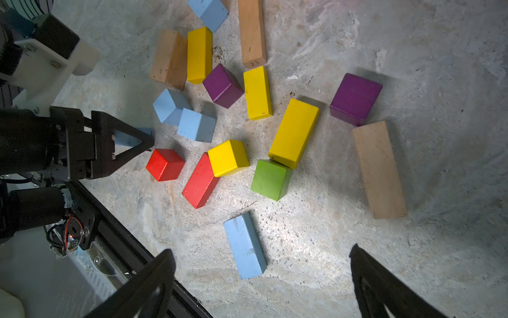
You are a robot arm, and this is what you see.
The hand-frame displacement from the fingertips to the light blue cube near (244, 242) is 1.6cm left, 7.6cm down and 7.3cm forward.
